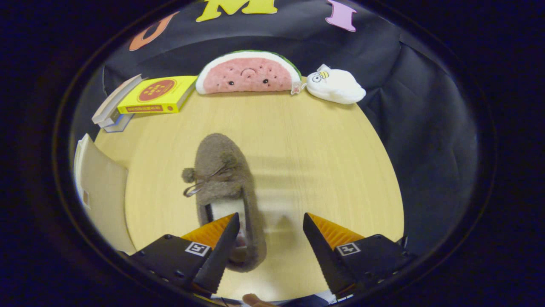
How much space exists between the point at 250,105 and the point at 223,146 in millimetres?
210

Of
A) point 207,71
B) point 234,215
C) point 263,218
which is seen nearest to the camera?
point 234,215

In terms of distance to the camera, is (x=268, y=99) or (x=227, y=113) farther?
(x=268, y=99)

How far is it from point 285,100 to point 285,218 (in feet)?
1.127

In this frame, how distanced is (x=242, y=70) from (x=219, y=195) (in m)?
0.333

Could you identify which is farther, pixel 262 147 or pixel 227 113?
pixel 227 113

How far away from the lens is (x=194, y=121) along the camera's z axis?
279 millimetres

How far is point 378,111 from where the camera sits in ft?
2.150

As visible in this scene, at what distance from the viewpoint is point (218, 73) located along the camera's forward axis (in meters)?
0.270

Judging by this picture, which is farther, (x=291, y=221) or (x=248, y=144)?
(x=248, y=144)

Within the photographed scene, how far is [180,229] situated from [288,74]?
0.468 m

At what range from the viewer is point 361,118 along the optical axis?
37.4 cm

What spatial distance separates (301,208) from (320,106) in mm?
326

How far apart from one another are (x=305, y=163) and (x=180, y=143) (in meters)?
0.269

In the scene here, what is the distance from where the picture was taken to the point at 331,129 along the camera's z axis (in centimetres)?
32.3

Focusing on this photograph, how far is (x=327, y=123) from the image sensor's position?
335mm

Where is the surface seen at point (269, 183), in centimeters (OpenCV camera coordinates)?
(-1.1, 5.4, 22.9)

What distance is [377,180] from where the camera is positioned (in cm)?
26.2

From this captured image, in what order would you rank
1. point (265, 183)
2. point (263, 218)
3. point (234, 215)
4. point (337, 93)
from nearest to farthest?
point (234, 215)
point (263, 218)
point (265, 183)
point (337, 93)

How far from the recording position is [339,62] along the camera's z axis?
1.579 feet

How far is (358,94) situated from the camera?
0.313 m

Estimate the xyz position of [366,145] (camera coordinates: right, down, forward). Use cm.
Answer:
(24.3, -3.1, 31.3)

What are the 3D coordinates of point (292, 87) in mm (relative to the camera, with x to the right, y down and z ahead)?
(47, -232, 357)
